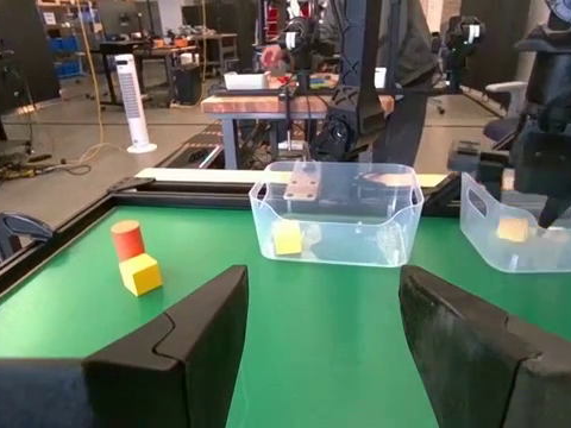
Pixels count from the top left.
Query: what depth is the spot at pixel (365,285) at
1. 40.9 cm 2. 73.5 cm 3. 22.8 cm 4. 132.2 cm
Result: 1. 40.9 cm
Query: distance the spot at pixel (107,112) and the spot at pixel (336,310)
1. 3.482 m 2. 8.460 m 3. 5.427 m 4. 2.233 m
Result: 3. 5.427 m
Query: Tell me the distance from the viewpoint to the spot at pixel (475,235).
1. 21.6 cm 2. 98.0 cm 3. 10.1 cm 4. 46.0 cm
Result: 4. 46.0 cm
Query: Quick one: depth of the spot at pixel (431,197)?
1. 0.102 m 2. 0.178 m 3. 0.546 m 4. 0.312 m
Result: 3. 0.546 m
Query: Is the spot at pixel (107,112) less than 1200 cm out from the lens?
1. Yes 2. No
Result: 1. Yes
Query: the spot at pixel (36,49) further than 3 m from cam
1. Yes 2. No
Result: 1. Yes
